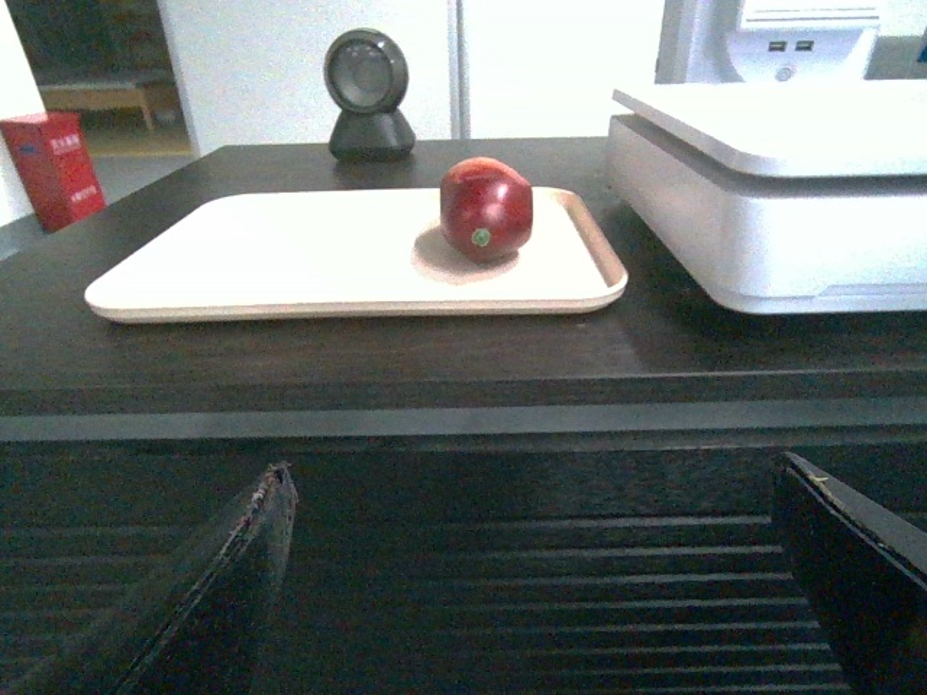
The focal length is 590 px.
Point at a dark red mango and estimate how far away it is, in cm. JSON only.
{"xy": [487, 209], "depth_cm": 35.0}
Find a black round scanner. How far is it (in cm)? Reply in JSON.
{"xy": [372, 94], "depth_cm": 65.8}
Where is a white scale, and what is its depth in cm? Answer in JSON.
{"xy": [766, 188], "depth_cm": 25.8}
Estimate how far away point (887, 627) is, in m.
0.07
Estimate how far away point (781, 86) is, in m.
0.47
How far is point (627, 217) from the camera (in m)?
0.46
